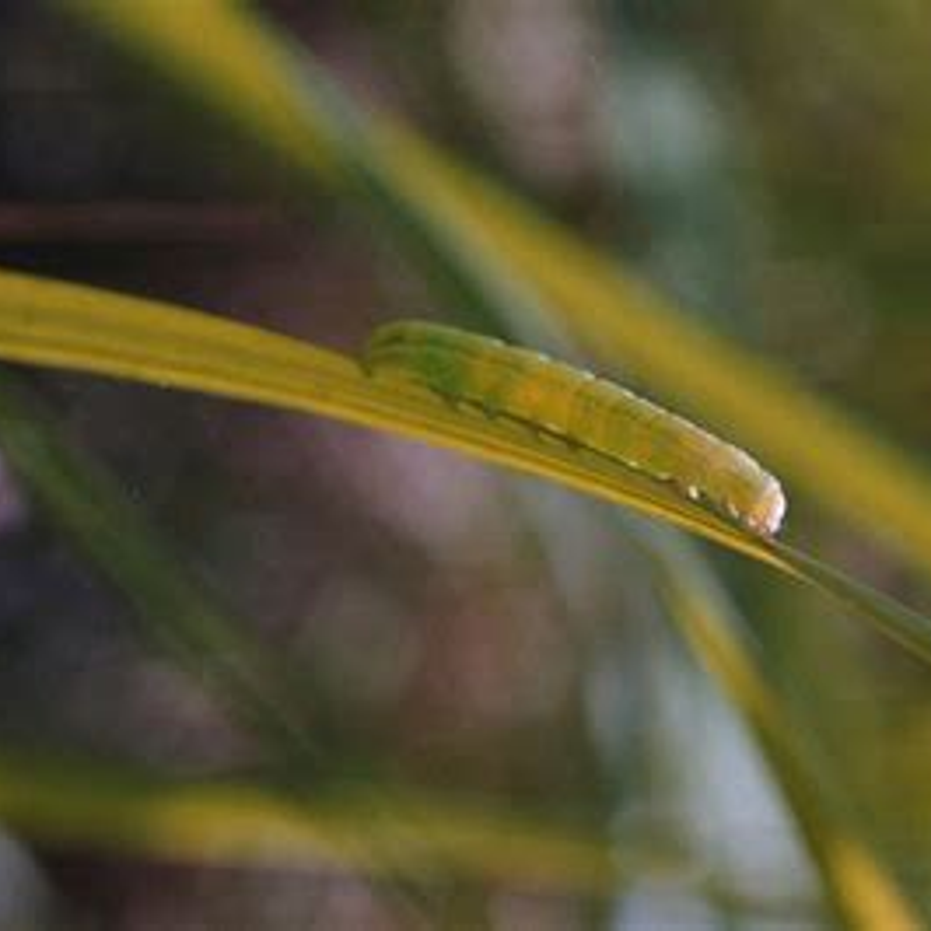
In this image, the depth of the surface at [558, 400] is roughly 21.4 cm.
The real-world distance between the surface at [43, 309] and the caterpillar body segment at [579, 414] is approximately 3.4 cm.
Relative to the camera, the caterpillar body segment sits at a depth of 21.3 cm.
The straight-line distance between the surface at [659, 481] and the surface at [558, 400] is 0.8 cm.
The camera sees the surface at [589, 467] at a depth of 20.9 cm.
